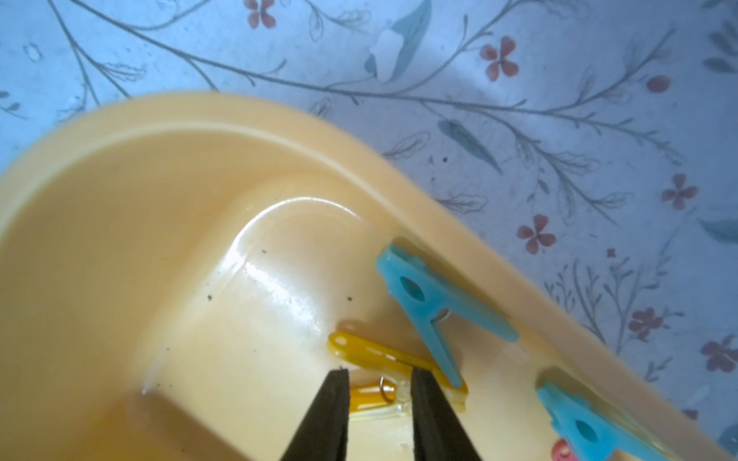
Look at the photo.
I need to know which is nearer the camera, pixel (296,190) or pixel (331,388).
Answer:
pixel (331,388)
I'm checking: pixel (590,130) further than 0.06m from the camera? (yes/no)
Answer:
Yes
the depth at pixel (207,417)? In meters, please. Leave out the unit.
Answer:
0.126
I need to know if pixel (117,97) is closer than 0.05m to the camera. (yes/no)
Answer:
No
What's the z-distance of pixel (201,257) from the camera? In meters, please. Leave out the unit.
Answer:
0.113
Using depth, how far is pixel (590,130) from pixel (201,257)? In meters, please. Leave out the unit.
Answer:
0.155
